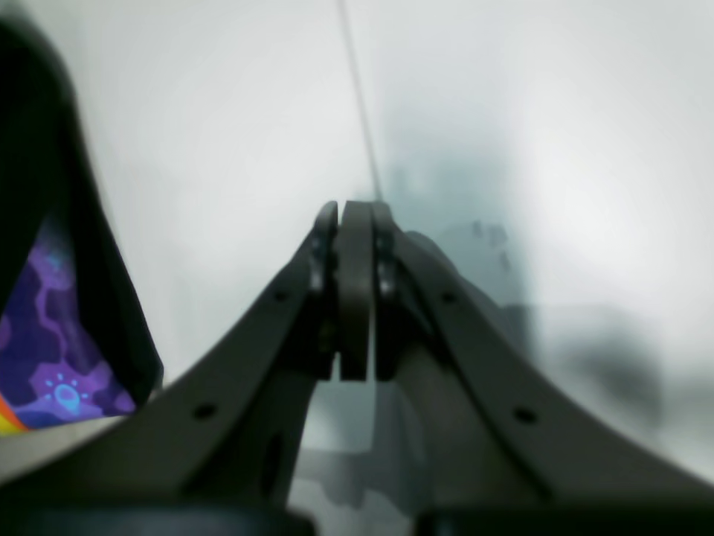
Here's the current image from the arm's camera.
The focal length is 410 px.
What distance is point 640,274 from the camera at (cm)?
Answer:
12.7 centimeters
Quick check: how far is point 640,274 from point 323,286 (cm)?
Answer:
10.4 centimeters
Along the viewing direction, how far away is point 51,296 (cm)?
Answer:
18.4 centimeters
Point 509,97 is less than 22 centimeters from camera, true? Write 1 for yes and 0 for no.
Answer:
1
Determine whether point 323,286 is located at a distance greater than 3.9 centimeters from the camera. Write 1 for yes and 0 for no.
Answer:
1
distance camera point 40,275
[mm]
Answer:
183 millimeters
